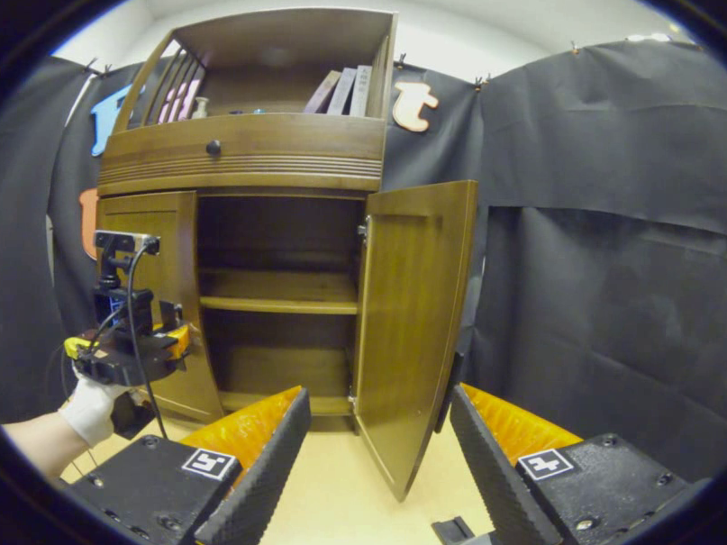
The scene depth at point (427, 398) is 0.256 metres.
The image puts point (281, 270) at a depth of 0.786 metres.
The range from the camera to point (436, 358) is 0.243 metres.
